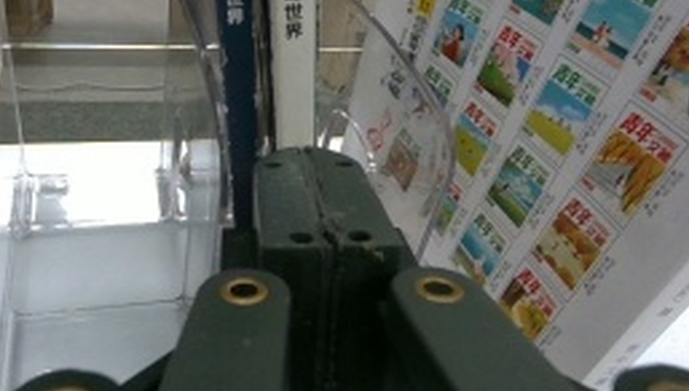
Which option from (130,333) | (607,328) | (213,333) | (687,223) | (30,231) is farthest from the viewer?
(30,231)

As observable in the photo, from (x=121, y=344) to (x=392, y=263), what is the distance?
196 millimetres

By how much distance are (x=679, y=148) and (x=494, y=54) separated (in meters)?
0.09

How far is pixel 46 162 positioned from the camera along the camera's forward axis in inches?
12.62

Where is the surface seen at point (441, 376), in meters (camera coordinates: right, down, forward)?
(0.010, 0.019, 0.064)

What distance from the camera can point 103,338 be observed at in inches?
9.58

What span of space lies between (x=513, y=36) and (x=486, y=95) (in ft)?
0.09

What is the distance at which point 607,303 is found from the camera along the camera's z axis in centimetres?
21.7

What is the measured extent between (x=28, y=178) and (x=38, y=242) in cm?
5.1

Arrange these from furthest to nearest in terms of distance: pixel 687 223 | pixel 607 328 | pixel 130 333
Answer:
1. pixel 130 333
2. pixel 607 328
3. pixel 687 223

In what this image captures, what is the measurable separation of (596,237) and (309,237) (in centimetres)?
16.1

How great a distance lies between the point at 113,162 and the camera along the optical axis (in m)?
0.34

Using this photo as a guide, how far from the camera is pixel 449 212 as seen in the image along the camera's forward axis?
0.942 feet

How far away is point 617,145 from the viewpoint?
210 millimetres

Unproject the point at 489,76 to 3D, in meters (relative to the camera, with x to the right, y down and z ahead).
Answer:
(0.061, -0.051, 0.258)

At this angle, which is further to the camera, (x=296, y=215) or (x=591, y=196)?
(x=591, y=196)

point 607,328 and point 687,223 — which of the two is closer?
point 687,223

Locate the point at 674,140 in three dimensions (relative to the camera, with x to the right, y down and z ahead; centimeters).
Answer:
(9.9, -1.7, 19.3)

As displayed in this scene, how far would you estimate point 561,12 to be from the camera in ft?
0.73

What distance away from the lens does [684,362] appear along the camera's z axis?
1.057 feet

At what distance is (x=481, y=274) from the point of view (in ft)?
0.88

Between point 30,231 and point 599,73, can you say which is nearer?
point 599,73

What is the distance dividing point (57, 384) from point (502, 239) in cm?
22.0
